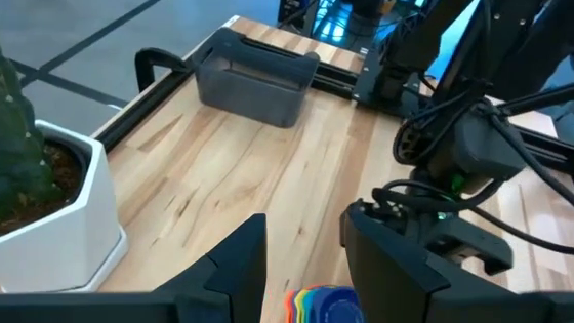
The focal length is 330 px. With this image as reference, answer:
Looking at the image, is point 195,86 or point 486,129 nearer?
point 486,129

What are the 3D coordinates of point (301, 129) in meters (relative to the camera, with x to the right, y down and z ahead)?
(0.026, -0.057, 0.606)

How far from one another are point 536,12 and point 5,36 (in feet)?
8.83

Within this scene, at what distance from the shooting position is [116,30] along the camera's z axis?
229.3 cm

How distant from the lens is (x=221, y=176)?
0.50 metres

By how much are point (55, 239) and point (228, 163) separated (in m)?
0.28

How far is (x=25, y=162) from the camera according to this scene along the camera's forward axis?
0.25m

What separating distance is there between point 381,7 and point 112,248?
114.58 inches

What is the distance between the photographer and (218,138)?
553 mm

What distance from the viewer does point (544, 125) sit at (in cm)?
75.2

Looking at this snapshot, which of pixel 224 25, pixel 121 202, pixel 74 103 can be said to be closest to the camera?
pixel 121 202

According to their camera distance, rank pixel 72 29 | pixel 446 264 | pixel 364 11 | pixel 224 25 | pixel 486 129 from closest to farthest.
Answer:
pixel 446 264
pixel 486 129
pixel 224 25
pixel 72 29
pixel 364 11

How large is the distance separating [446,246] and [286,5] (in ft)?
8.31

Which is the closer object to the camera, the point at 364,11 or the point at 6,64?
the point at 6,64

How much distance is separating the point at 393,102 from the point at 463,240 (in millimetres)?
439

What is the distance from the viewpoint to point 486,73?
0.34 m

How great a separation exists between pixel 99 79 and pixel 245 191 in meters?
1.79

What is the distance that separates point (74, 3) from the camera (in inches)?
97.37

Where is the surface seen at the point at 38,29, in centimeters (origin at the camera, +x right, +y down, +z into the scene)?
(-164.6, -87.4, 212.9)

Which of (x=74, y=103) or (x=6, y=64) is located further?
(x=74, y=103)

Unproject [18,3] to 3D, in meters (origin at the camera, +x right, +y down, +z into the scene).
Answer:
(-1.943, -1.143, 2.331)

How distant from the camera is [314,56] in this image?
0.65m

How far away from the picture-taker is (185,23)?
2546mm
